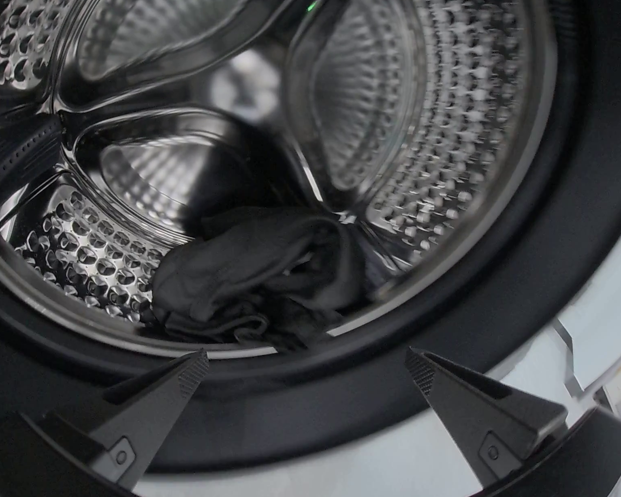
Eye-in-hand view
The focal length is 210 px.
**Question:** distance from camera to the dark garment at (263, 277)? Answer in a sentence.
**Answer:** By my estimate, the dark garment at (263, 277) is 150 millimetres from the camera.

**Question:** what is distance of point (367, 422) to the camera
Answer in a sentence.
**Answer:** Point (367, 422) lies at roughly 98 millimetres from the camera.

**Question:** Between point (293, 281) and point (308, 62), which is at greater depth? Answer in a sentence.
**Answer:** Given point (293, 281) and point (308, 62), the farther one from the lens is point (308, 62).

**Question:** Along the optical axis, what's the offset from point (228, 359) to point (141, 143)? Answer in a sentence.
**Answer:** The depth offset of point (141, 143) relative to point (228, 359) is 71 millimetres.

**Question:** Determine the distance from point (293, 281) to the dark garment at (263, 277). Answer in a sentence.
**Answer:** Going straight from point (293, 281) to the dark garment at (263, 277) covers 22 millimetres.

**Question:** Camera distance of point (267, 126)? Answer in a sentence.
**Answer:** The picture puts point (267, 126) at a depth of 224 millimetres.

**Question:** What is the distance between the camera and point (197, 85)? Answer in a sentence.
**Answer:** From the lens, point (197, 85) is about 170 millimetres away.

